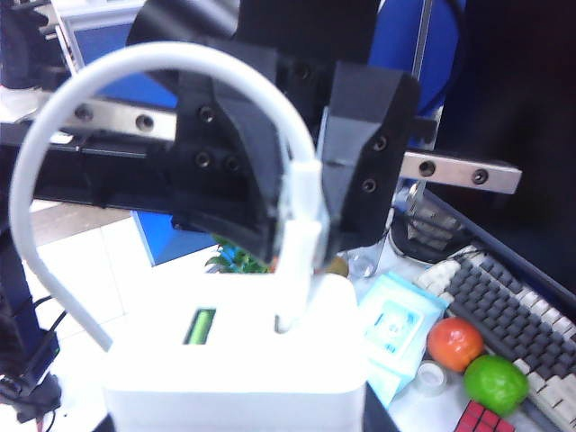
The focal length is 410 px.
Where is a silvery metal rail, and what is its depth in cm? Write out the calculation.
Position in the image: (458, 171)
Edge pixels: (458, 186), (463, 158)
Size in the image = √((463 - 458)² + (186 - 158)²) = 28 px
Actual size ≈ 1.2 cm
Distance from the camera = focal length × actual size / size in the image = 410 × 1.2 / 28 = 17.6 cm
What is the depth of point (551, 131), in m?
0.448
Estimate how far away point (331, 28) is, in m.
0.157
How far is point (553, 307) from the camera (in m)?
0.650
